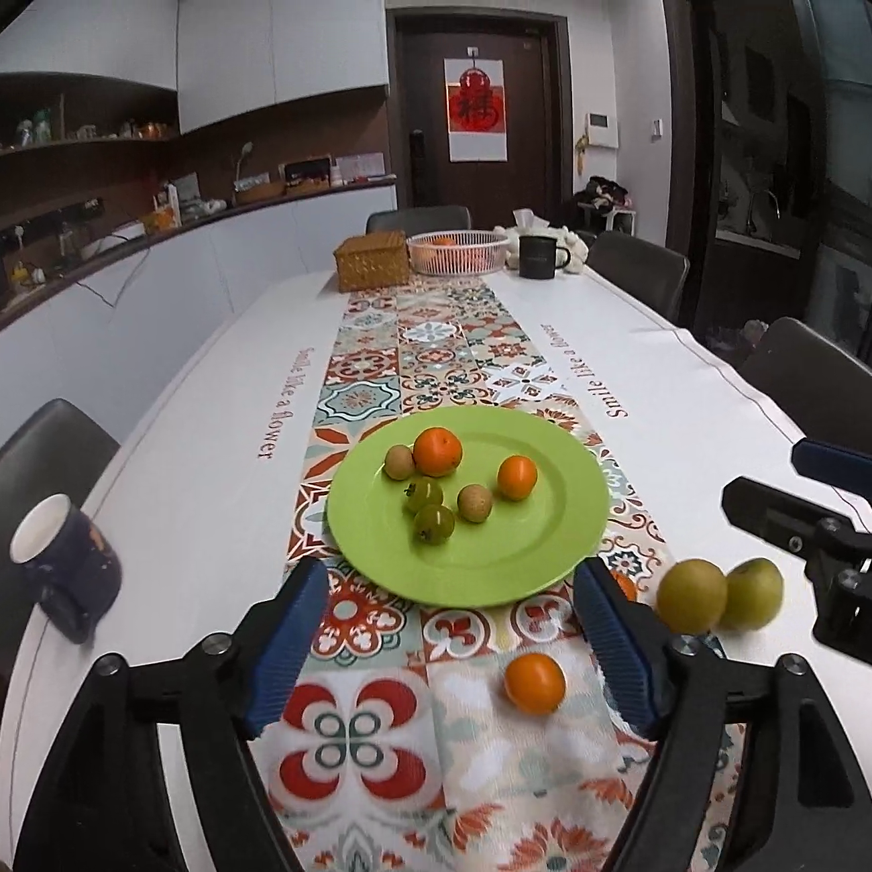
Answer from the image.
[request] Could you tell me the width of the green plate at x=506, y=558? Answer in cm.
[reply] About 21.5 cm
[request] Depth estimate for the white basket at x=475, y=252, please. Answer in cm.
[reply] About 85.5 cm
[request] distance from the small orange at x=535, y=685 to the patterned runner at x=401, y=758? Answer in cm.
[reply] About 8.5 cm
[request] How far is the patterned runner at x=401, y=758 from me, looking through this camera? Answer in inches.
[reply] About 7.1 in
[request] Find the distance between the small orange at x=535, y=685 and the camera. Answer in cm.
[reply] About 18.8 cm
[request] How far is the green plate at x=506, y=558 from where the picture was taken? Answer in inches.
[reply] About 11.0 in
